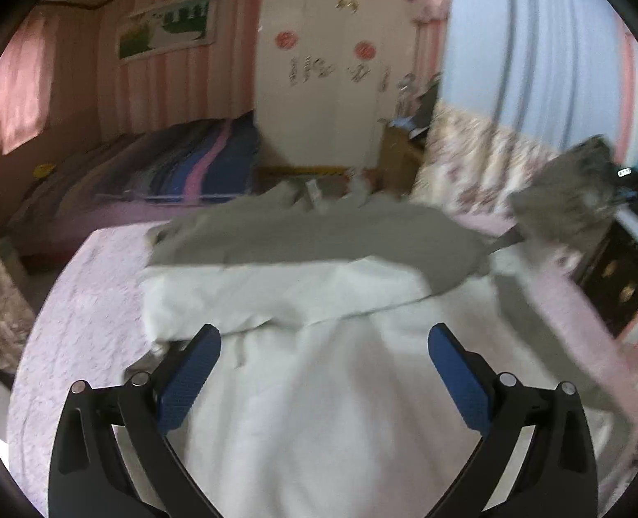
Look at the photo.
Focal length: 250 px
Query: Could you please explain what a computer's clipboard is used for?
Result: It temporarily holds copied or cut content so that it can be pasted somewhere else.
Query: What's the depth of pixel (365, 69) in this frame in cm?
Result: about 195.9 cm
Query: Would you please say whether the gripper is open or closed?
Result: It is open.
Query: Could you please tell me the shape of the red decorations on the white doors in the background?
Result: Round
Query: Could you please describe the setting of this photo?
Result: It is a bedroom with striped pink walls and a bed with a striped cover in the background.
